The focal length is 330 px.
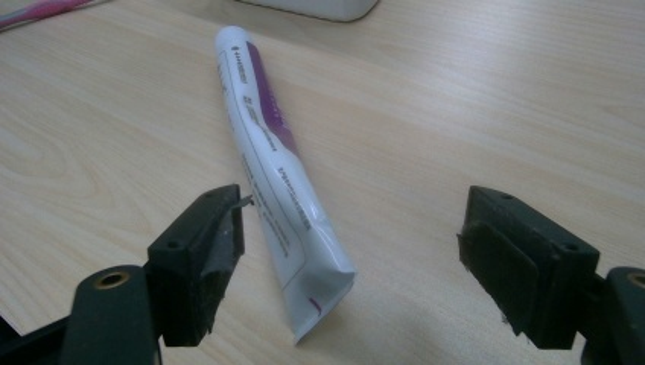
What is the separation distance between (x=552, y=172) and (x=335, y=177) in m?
0.112

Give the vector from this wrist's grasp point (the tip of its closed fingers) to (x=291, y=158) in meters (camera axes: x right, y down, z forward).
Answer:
(-0.022, -0.016, 0.025)

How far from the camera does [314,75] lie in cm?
22.6

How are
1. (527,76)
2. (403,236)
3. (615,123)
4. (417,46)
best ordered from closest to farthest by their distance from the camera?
(403,236)
(615,123)
(527,76)
(417,46)

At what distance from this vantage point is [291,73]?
0.229 m

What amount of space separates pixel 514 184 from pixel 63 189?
0.241m

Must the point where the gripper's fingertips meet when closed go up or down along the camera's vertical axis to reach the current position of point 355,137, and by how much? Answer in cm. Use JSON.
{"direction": "up", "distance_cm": 3.2}

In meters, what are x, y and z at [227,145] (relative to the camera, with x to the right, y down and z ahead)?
(-0.055, -0.022, 0.193)

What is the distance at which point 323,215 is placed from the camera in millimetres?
120

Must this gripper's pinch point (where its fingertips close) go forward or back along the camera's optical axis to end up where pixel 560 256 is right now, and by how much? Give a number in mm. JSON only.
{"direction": "back", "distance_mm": 49}

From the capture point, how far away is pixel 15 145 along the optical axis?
8.11 inches

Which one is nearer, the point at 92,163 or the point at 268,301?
the point at 268,301

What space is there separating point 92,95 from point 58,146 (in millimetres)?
49

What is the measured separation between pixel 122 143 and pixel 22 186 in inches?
2.23

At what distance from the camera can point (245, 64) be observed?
7.35 inches

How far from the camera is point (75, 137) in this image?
206 millimetres

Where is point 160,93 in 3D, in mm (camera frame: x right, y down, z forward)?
(-111, -61, 226)

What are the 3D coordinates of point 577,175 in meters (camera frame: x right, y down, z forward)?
(0.130, -0.003, 0.167)

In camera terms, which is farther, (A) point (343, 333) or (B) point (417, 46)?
(B) point (417, 46)

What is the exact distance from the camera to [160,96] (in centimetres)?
22.4

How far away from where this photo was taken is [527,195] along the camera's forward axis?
16.2 cm

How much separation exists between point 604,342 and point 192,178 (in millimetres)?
175

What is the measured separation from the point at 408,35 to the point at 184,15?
0.191 m

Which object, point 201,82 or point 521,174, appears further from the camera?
point 201,82

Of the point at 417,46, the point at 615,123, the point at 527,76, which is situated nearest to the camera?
the point at 615,123

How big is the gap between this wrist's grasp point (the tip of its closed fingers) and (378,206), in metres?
0.055

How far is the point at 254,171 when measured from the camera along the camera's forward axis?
138mm
